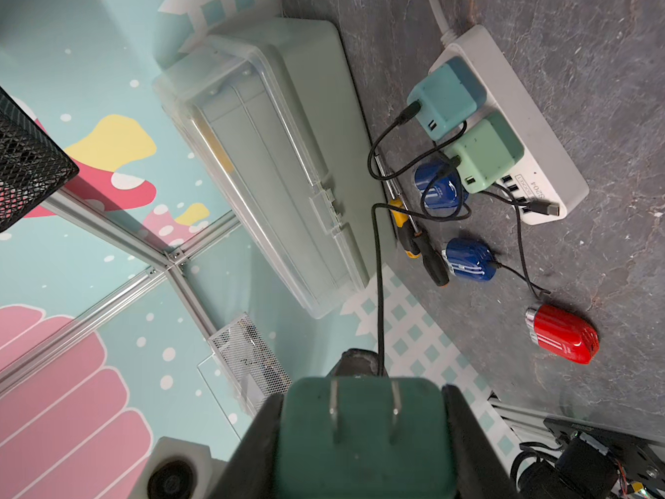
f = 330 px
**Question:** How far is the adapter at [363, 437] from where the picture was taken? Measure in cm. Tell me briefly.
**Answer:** From the viewpoint of this photo, the adapter at [363, 437] is 7.8 centimeters away.

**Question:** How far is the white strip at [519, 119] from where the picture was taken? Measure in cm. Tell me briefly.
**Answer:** From the viewpoint of this photo, the white strip at [519, 119] is 24.3 centimeters away.

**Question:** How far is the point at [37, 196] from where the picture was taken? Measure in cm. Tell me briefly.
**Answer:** From the viewpoint of this photo, the point at [37, 196] is 33.0 centimeters away.

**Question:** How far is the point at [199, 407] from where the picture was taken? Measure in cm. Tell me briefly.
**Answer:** From the viewpoint of this photo, the point at [199, 407] is 80.1 centimeters away.

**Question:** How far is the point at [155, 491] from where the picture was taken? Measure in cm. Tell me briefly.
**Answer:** From the viewpoint of this photo, the point at [155, 491] is 18.0 centimeters away.

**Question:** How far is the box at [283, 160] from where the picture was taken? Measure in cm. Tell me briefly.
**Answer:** From the viewpoint of this photo, the box at [283, 160] is 43.9 centimeters away.

